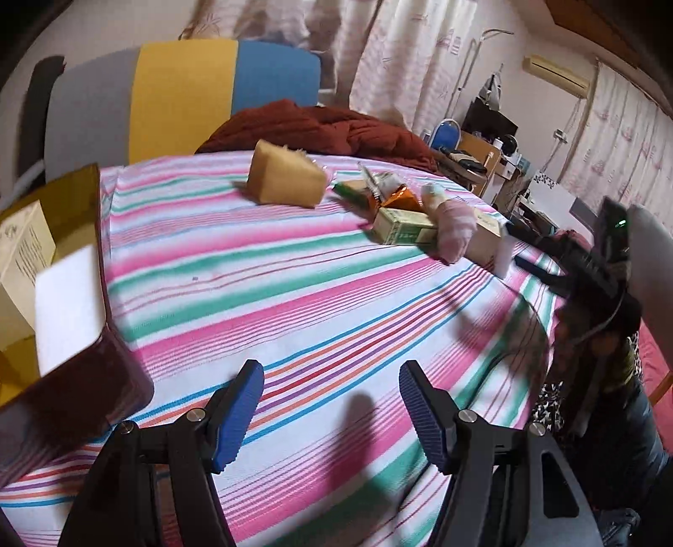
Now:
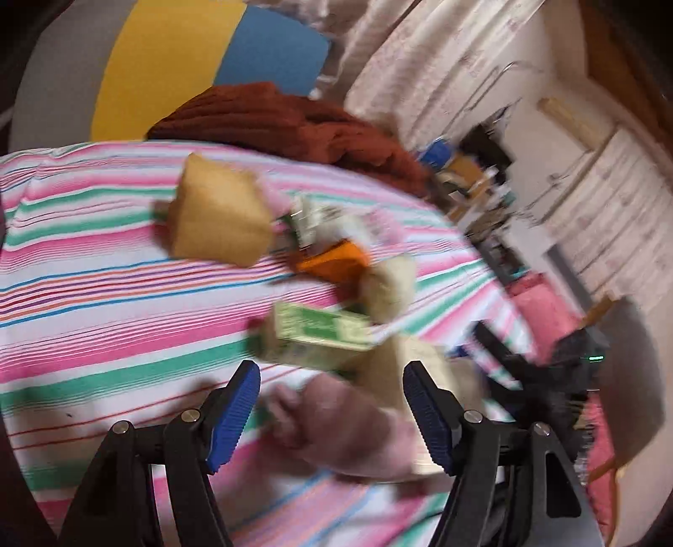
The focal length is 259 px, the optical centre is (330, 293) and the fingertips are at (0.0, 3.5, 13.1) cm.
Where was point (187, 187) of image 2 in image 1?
[266, 155]
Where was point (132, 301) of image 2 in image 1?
[239, 224]
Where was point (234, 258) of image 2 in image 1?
[306, 200]
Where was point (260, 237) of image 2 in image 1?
[321, 183]
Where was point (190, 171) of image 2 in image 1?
[264, 147]
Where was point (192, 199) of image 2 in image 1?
[271, 160]
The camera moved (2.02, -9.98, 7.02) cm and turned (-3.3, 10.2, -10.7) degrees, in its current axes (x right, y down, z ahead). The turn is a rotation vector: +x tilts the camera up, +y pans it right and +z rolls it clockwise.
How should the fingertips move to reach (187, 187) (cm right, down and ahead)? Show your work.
Match in image 1: (266, 155)
Lens distortion: too large to triangulate
Estimated depth ≈ 14.4 cm
Right of the camera ≈ -9.6 cm
Down from the camera ≈ -7.1 cm
From the fingertips = (right, down, depth) - fingertips = (-9.6, -7.1, 14.4) - (0.0, 3.5, 13.1) = (-9.6, -10.6, 1.3) cm
Would the fingertips close on that exact spot? no
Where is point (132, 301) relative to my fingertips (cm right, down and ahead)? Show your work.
Match in image 1: (239, 224)
Lens distortion: too large to triangulate
Estimated depth ≈ 13.3 cm
Right of the camera ≈ -12.9 cm
Down from the camera ≈ 0.6 cm
From the fingertips = (right, down, depth) - fingertips = (-12.9, 0.6, 13.3) - (0.0, 3.5, 13.1) = (-12.9, -2.9, 0.2) cm
Would the fingertips close on that exact spot? no
